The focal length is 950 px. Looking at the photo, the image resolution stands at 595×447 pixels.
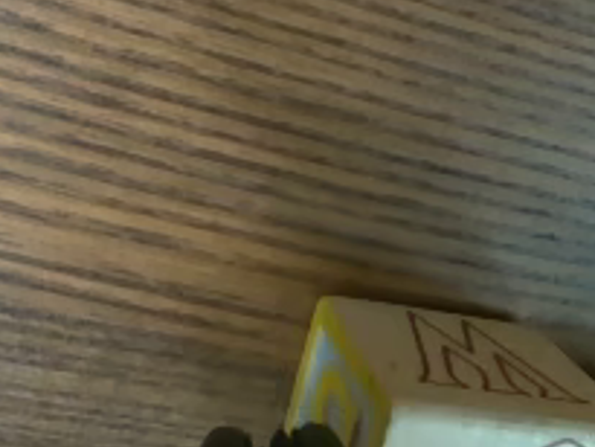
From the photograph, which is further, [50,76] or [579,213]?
[579,213]

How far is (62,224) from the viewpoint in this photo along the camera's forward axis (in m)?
0.113

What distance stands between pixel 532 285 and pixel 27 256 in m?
0.066

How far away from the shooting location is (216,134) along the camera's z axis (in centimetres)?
11.4

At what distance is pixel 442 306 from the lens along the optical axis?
0.127m

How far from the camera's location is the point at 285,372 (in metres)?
0.125

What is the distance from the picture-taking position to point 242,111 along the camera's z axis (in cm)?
11.3

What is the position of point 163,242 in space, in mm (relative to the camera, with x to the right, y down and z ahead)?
(-16, 2, 116)

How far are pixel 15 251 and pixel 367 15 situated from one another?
5.1 centimetres

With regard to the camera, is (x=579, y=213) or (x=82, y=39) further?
(x=579, y=213)

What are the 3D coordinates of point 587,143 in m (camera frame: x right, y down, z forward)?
(0.038, -0.011, 0.125)

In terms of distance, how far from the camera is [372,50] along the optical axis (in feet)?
0.376

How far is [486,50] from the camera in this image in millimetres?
118

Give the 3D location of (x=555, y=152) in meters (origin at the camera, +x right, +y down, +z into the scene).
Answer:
(0.034, -0.010, 0.124)

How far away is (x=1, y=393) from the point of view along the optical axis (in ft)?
0.386

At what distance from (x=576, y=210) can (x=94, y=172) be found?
0.064 meters

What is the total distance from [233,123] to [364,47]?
18 millimetres

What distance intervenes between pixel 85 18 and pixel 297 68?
2.6 cm

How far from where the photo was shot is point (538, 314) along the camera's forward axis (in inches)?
5.16
